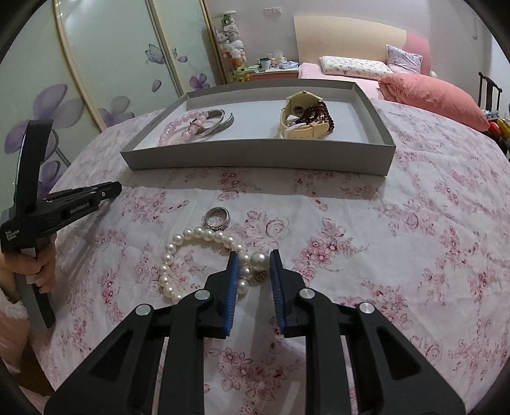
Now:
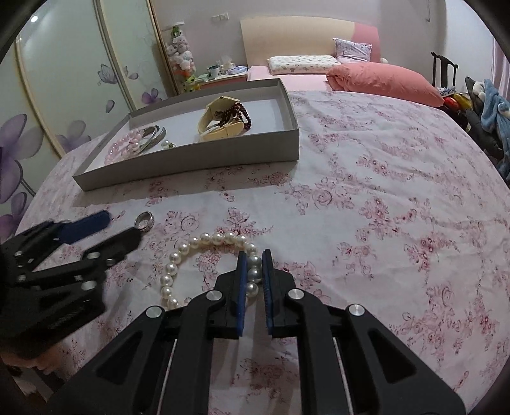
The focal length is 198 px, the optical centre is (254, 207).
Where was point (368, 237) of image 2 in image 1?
[445, 266]
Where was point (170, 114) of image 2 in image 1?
[236, 100]
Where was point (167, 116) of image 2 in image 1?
[233, 102]
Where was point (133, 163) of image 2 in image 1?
[200, 148]
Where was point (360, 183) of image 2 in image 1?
[438, 210]
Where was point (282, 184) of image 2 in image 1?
[374, 200]
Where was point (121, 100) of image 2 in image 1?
[168, 81]
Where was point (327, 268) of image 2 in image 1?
[413, 293]
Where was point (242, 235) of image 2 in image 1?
[338, 251]
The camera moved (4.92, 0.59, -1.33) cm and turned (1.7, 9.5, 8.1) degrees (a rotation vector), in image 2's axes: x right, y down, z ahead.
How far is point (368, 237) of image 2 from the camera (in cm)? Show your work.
Match in image 1: (445, 266)
Lens distortion: too large to triangulate
Depth by eye ≈ 12.5 cm
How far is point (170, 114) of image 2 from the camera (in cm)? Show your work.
Match in image 1: (236, 100)
Lens distortion: too large to triangulate
Depth by eye ≈ 32.5 cm
